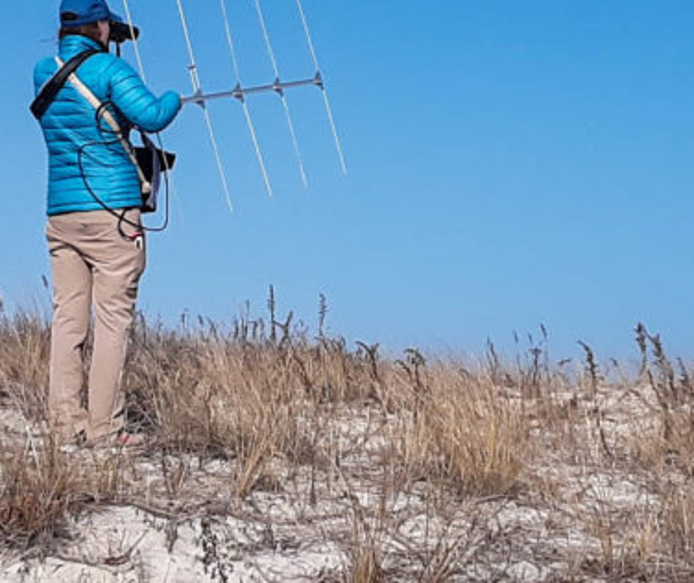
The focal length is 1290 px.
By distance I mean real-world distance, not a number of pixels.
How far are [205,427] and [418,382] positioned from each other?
4.64 feet

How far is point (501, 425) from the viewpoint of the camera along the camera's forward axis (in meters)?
7.18

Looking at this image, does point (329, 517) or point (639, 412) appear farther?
point (639, 412)

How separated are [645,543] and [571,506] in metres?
0.85

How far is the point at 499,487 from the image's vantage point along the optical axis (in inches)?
265

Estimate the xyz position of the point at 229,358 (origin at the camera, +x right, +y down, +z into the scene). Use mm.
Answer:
(-805, 468, 9090)

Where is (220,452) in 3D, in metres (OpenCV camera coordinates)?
(-0.68, 0.87, 7.10)

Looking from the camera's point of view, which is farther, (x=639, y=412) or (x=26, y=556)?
(x=639, y=412)

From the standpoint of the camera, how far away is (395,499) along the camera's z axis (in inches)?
251

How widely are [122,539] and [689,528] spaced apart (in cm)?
262

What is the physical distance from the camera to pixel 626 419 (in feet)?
28.7

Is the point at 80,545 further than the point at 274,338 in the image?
No

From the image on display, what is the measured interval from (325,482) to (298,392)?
69.4 inches

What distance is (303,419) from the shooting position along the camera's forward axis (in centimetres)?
776

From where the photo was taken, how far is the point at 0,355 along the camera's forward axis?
914cm

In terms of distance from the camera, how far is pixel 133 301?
7380mm

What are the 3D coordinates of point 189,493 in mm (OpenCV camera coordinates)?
(-755, 977, 6356)

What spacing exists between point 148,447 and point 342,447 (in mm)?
1100

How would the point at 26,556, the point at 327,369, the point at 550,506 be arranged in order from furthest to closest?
the point at 327,369, the point at 550,506, the point at 26,556

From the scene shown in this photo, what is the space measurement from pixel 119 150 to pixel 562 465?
10.2ft

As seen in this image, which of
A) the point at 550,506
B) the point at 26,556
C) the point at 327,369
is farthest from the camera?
the point at 327,369

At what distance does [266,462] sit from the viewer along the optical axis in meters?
6.67

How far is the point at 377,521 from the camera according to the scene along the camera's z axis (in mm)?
6044
